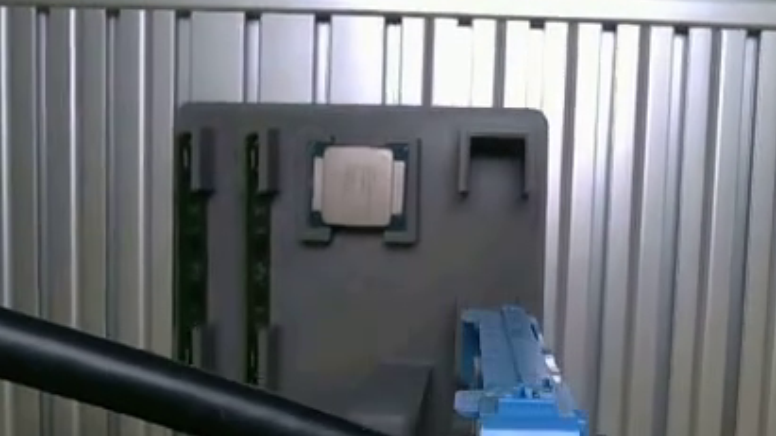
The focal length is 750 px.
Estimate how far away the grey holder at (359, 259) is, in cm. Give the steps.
True span ≈ 19.9 cm
Edge pixels: (176, 272), (543, 280)
Apparent span = √((543 - 176)² + (280 - 272)²) = 367 px
Depth = focal length × true span / apparent span = 750 × 19.9 / 367 = 40.7 cm
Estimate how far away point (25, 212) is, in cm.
42.2
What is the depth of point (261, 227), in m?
0.401
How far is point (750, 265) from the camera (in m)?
0.417
